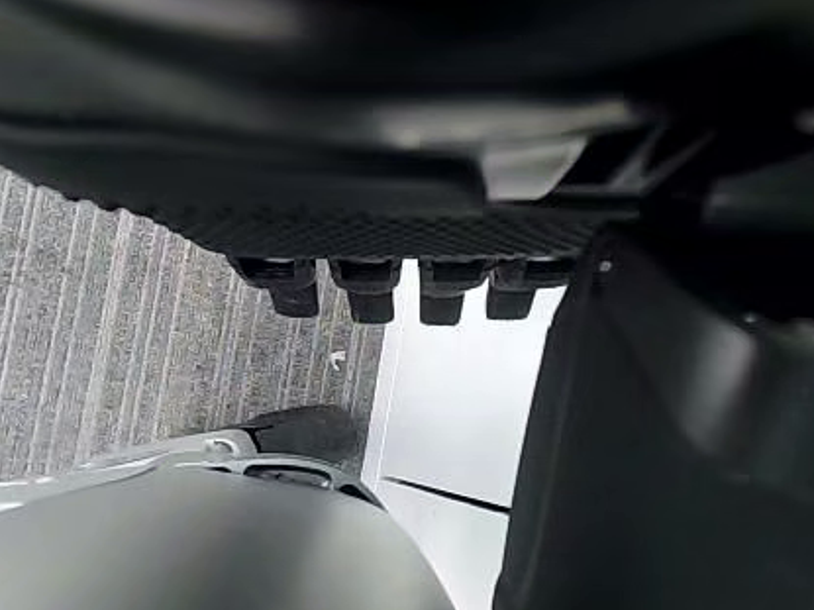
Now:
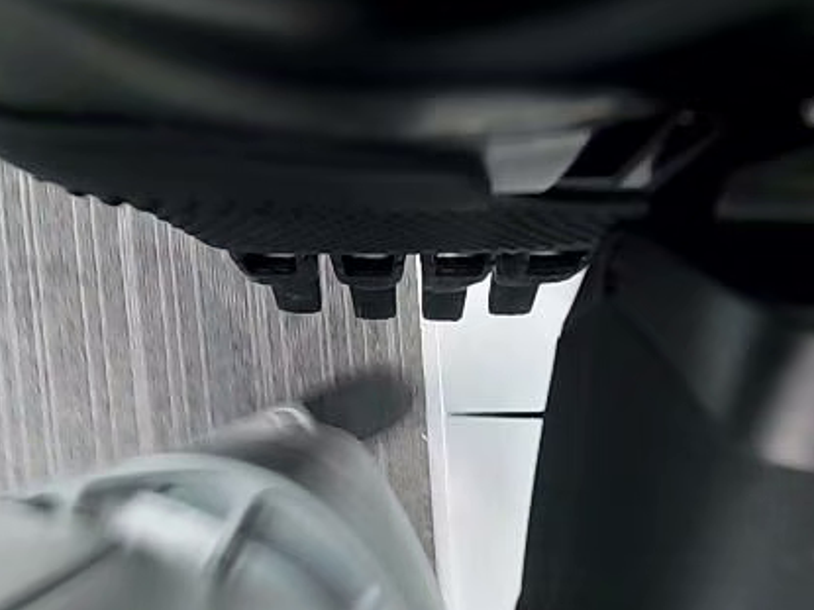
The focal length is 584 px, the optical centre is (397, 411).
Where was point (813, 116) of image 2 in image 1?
on the gripper
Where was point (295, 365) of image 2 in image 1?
[249, 398]
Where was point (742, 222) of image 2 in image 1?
on the gripper
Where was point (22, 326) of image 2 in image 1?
out of view
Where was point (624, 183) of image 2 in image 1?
on the gripper
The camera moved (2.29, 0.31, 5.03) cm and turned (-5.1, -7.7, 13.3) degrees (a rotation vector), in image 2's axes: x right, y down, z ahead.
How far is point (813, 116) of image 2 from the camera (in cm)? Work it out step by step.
Same point in image 1: it moves with the camera, so can't triangulate
Depth by eye: about 4.4 cm
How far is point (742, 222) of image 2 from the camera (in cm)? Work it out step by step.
Same point in image 1: it moves with the camera, so can't triangulate
Depth by eye: about 4.7 cm
